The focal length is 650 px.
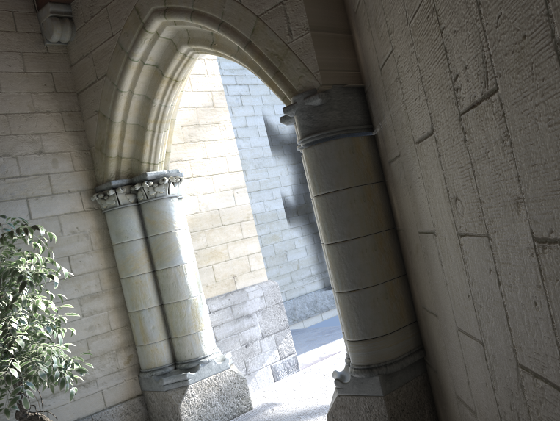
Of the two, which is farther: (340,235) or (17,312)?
(17,312)

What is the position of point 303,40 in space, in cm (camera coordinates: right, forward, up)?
(11, 300, 78)

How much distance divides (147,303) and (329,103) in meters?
2.06

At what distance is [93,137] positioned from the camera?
14.5ft

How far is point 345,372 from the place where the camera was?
329 cm

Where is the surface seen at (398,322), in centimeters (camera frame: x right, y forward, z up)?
(55, 302, -53)

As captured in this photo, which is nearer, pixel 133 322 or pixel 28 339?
pixel 28 339

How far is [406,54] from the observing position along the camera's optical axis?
7.01 feet

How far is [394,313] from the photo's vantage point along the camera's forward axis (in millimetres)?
3013

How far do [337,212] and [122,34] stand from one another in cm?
193

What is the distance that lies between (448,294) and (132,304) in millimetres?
2583

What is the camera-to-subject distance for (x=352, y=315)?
9.78 ft

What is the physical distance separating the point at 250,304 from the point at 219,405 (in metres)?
1.01

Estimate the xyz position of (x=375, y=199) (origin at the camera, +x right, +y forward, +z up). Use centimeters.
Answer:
(45, 307, 5)

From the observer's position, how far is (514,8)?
47.9 inches

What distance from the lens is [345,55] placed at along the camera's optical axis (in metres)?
3.11

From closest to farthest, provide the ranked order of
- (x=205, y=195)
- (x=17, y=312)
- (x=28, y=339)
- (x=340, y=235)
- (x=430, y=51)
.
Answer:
(x=430, y=51) → (x=340, y=235) → (x=28, y=339) → (x=17, y=312) → (x=205, y=195)

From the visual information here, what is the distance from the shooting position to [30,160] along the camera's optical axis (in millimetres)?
4192

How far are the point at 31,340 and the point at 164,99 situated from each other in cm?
164

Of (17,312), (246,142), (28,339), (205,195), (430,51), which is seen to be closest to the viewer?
(430,51)

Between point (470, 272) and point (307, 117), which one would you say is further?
point (307, 117)

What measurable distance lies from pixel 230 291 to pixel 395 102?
2.92 meters

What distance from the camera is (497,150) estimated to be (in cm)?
147
